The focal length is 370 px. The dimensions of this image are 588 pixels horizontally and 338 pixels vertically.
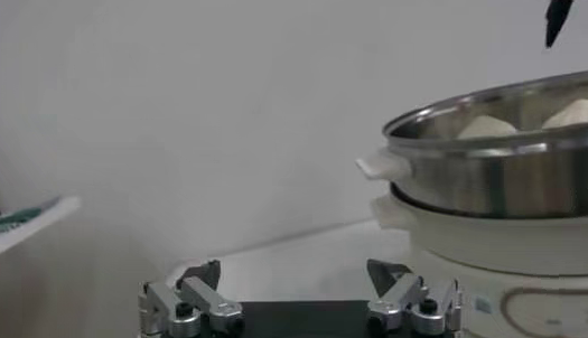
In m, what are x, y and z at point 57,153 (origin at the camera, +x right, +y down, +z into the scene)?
(-0.473, -0.030, 0.709)

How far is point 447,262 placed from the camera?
1.256 ft

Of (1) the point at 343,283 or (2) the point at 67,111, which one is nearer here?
(1) the point at 343,283

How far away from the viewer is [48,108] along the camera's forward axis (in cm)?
69.1

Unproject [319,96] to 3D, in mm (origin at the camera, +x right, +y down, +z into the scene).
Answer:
(48, -135, 701)

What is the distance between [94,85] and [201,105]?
20.7 cm

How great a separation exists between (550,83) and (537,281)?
0.298 meters

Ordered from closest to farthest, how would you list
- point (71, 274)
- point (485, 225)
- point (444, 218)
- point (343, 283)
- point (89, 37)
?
1. point (485, 225)
2. point (444, 218)
3. point (343, 283)
4. point (89, 37)
5. point (71, 274)

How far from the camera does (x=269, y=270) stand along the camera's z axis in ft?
2.101

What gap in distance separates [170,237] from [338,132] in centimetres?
40.5

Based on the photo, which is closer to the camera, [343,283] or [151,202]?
[343,283]

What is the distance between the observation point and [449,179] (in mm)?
341

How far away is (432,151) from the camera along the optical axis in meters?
0.345

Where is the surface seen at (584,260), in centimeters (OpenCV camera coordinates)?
(23.3, 7.4, 30.3)

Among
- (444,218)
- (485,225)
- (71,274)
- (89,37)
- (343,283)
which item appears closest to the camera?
(485,225)

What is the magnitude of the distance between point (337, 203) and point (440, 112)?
0.956 feet

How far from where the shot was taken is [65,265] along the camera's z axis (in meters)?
0.757

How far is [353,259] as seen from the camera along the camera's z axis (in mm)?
612

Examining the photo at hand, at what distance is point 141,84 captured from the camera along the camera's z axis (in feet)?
2.255

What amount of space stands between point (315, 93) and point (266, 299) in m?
0.379

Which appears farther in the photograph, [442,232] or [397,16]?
[397,16]

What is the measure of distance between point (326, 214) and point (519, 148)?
1.587 ft

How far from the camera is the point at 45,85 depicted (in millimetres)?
682
